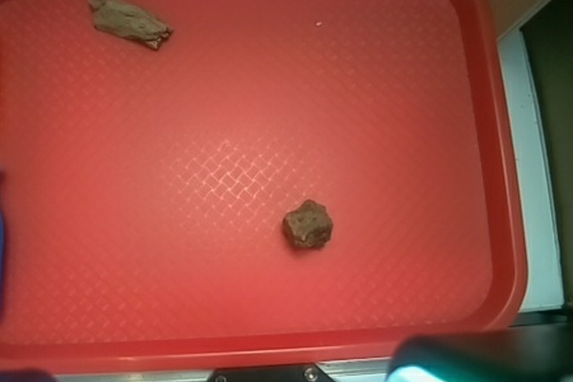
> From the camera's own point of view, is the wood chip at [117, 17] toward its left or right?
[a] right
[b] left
b
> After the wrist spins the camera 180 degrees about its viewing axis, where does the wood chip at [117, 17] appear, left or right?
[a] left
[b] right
b
